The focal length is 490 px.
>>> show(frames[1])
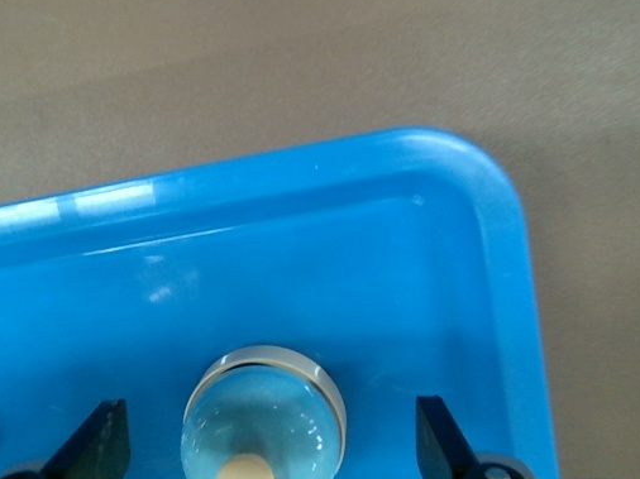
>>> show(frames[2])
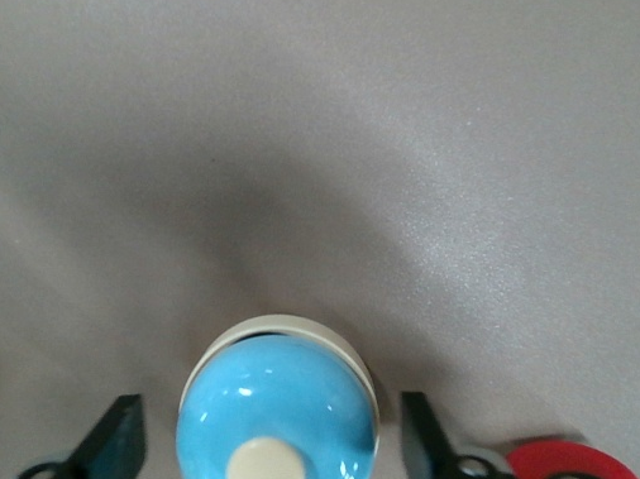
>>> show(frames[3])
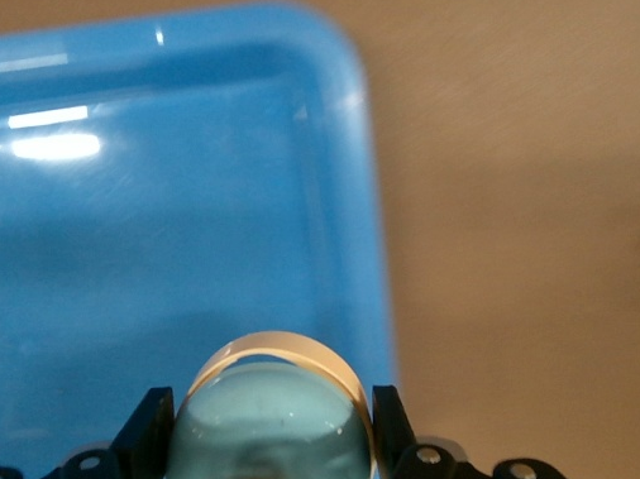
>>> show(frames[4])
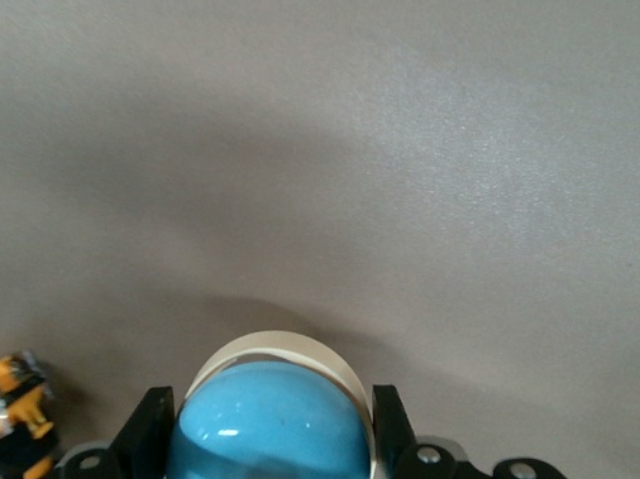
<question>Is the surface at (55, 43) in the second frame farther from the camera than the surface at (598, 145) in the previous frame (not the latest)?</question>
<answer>no</answer>
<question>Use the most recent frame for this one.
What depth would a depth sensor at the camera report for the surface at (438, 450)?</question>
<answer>~11.4 cm</answer>
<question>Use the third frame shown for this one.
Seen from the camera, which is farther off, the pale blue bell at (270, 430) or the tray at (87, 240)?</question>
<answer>the tray</answer>
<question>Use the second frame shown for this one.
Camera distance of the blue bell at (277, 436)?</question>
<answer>~12.2 cm</answer>
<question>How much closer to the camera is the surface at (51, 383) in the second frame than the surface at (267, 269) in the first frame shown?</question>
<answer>3.3 cm</answer>
